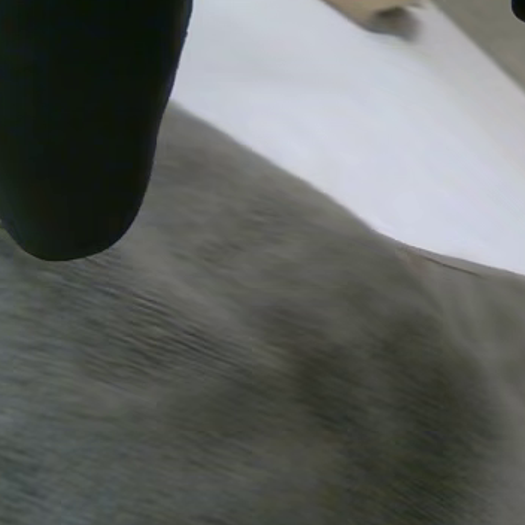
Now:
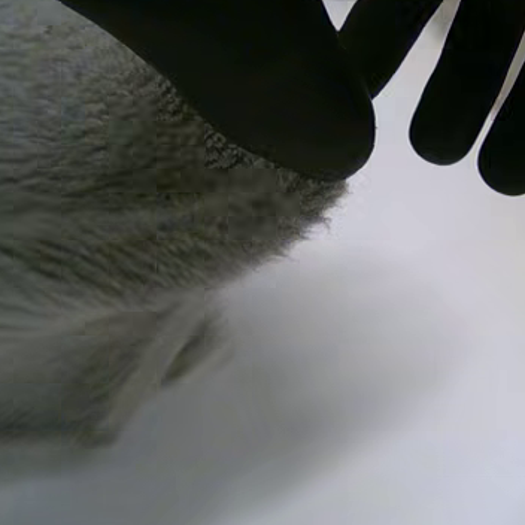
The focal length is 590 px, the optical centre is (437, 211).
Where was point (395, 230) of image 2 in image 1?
[483, 250]
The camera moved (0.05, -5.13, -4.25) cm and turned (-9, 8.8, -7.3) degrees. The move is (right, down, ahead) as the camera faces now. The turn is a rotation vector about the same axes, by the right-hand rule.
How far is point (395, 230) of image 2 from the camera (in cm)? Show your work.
Match in image 1: (483, 250)
Lens distortion: small
With the camera's turn undone = (483, 250) rotated by (9, -8.8, 7.3) degrees = (393, 157)
Parallax in y = 157 - 230 = -73 px
Pixels from centre = 157 - 211 = -54 px
Depth = (focal length * move down - pixels from centre * move ahead) / parallax = (590 * (-5.13) - (-54) * (-4.25)) / (-73) = (-3026.7 - 229.5) / (-73) = -3256.2 / (-73) = 44.6 cm
